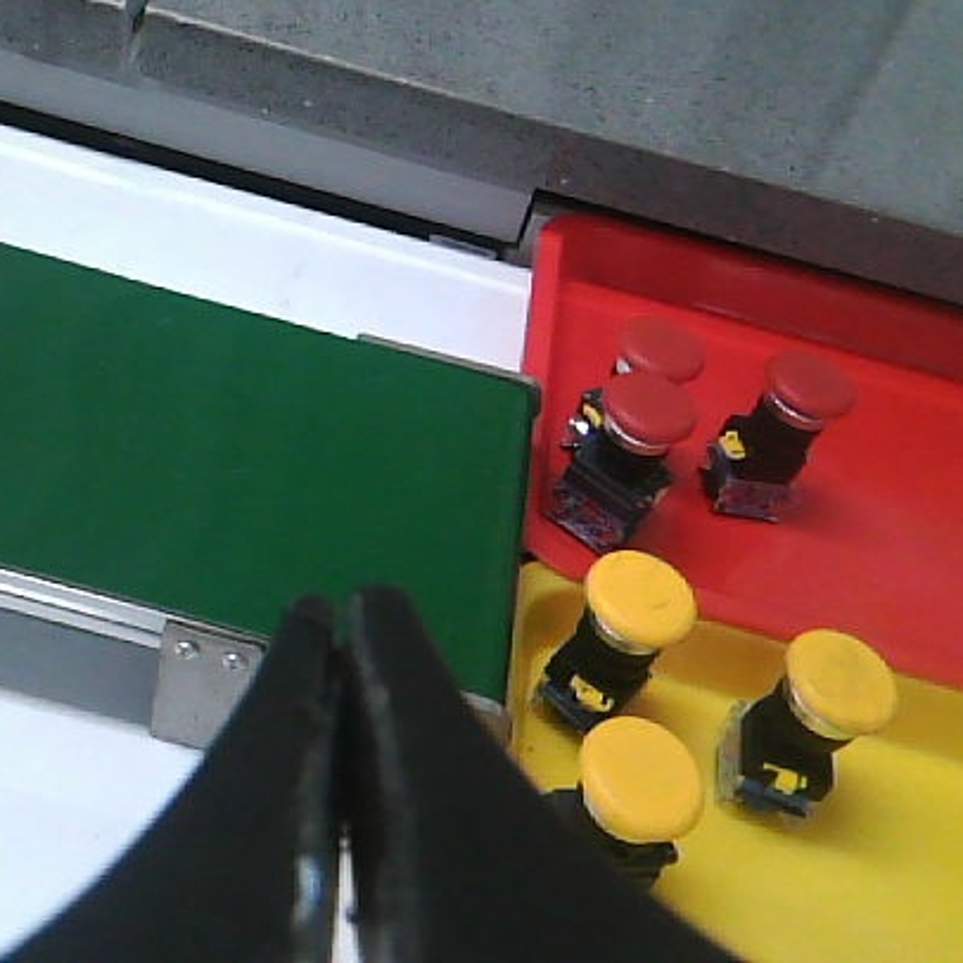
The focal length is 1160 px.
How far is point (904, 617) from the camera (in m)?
0.507
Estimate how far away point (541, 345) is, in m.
0.550
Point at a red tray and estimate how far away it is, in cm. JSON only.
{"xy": [945, 537], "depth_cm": 54.9}
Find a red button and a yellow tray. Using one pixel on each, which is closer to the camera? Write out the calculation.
Red button: at (665, 347), depth ≈ 49.2 cm
Yellow tray: at (954, 843), depth ≈ 43.2 cm
Comparison: 43.2 < 49.2
Answer: yellow tray
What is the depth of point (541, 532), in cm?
46.8
